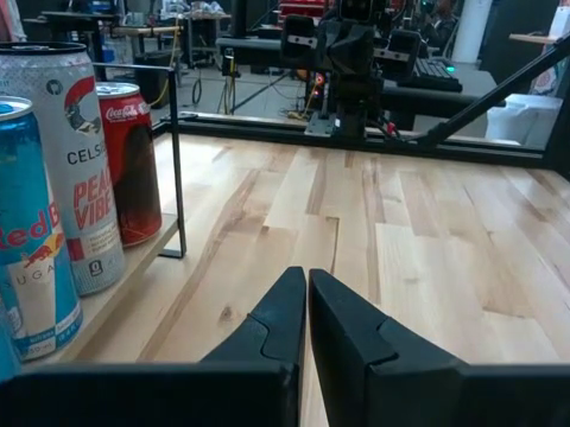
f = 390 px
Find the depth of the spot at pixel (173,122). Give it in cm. Roughly 32.8 cm
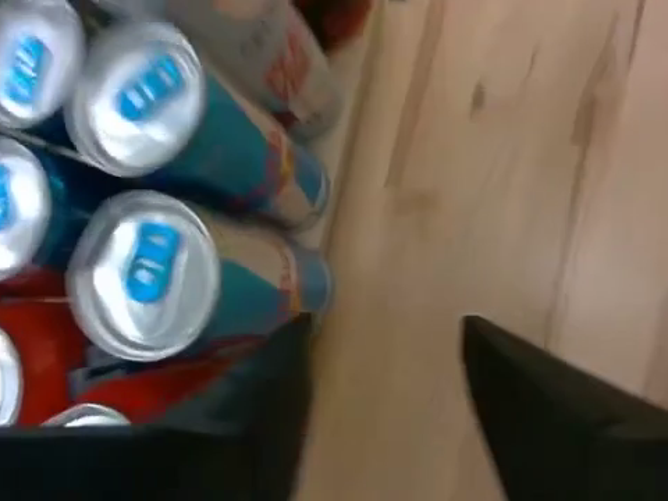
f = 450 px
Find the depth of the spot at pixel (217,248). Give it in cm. Roughly 14.3 cm
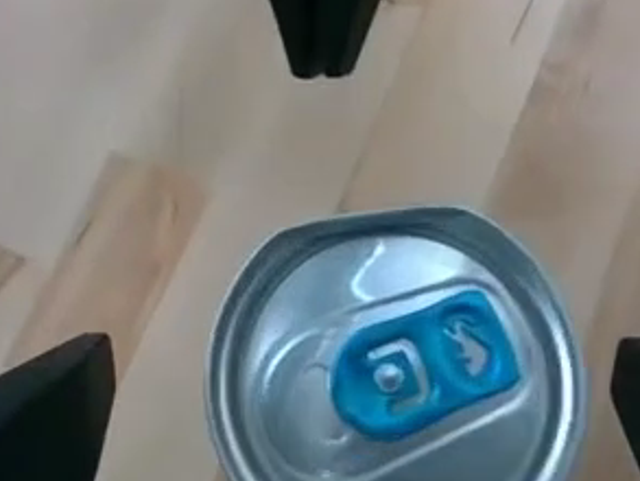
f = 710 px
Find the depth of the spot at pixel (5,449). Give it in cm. Roughly 7.1 cm
